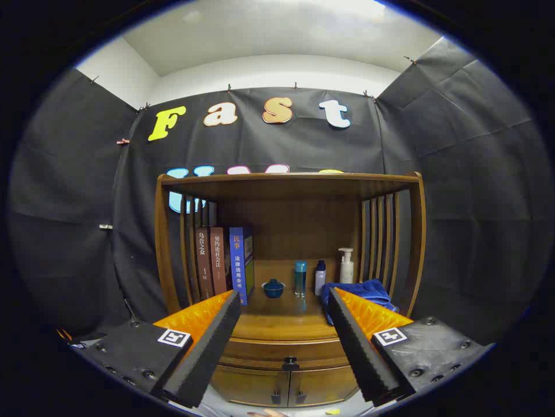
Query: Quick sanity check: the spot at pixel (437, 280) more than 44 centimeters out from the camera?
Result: yes
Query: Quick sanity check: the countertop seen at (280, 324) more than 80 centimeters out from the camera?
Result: no
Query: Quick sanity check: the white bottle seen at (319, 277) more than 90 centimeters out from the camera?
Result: no
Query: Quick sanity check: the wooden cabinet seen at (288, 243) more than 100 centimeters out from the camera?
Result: no
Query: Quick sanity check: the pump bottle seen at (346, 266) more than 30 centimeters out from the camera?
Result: yes
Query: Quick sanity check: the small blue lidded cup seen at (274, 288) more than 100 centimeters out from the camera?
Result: no
